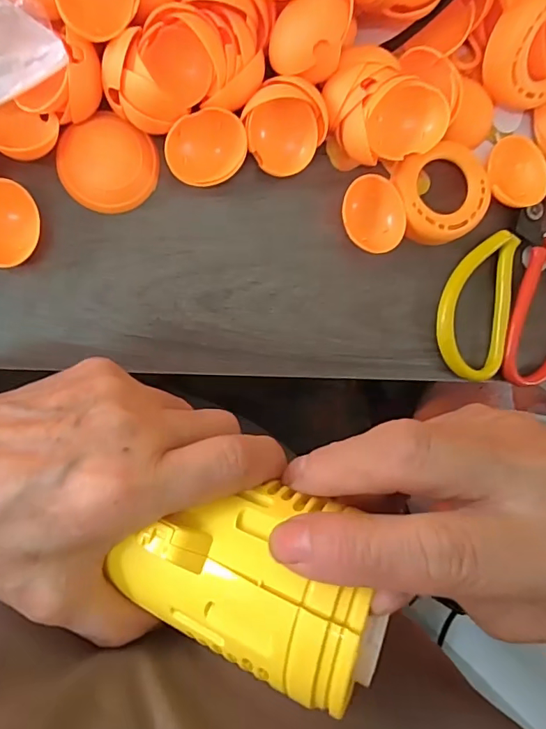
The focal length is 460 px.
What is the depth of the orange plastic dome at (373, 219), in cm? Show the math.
Opposite edges: (373, 173), (373, 254)
True size ≈ 4.7 cm
Size in pixels = 254 - 173 = 81 px
Depth = focal length · true size / size in pixels = 460 · 4.7 / 81 = 26.7 cm
